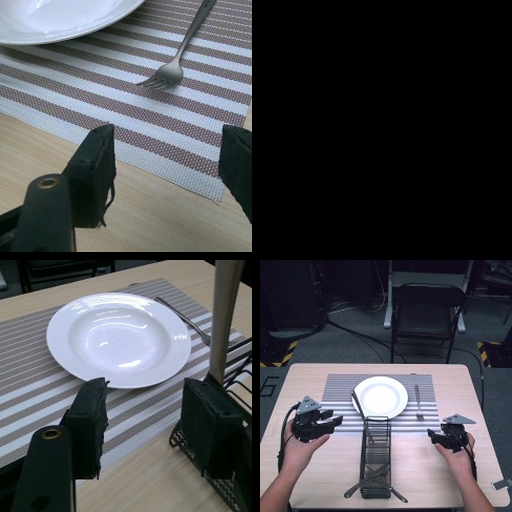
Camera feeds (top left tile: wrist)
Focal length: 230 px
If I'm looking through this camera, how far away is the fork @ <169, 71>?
201 millimeters.
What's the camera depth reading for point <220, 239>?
127 millimeters.
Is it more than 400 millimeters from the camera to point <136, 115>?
No.
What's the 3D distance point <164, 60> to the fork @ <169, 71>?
19 millimeters.
